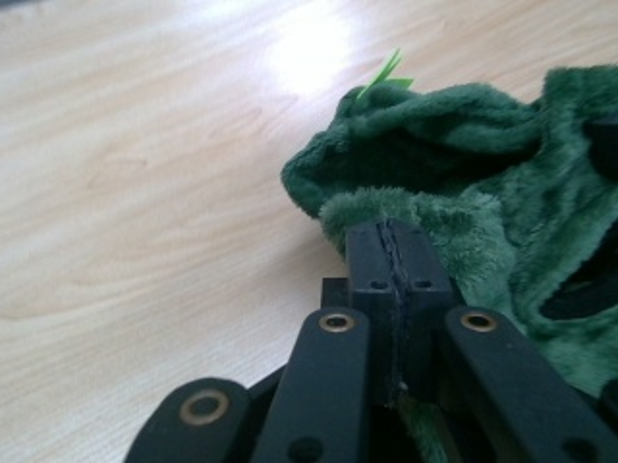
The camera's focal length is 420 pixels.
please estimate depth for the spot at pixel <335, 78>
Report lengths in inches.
about 11.0 in
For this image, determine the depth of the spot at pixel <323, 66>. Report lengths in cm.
about 28.4 cm
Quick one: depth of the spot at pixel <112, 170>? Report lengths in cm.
about 23.6 cm
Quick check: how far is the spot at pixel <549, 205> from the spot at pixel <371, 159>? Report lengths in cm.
about 6.7 cm
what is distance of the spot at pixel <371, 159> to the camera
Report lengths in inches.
about 6.5 in
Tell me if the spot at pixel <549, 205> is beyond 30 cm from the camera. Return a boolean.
false
